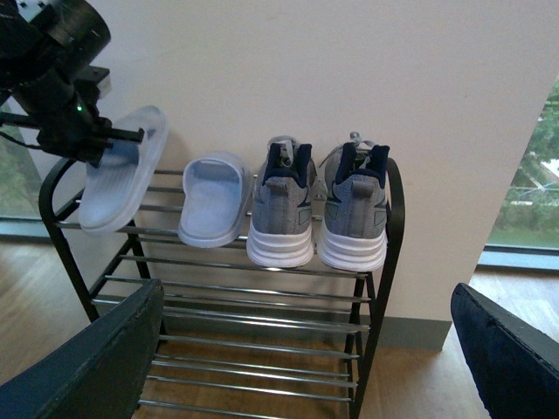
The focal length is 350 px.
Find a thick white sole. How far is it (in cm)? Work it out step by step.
Location: (342, 252)
Edges: (317, 242), (385, 253)
Span in the image = √((385 − 317)² + (253 − 242)²) = 69 px
Actual span ≈ 8.1 cm
Depth = focal length × actual span ÷ span in the image = 350 × 8.1 ÷ 69 = 41.1 cm
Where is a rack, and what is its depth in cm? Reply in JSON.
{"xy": [311, 353], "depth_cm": 73.7}
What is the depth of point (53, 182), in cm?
47.3
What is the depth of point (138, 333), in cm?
8.3
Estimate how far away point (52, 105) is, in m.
0.337
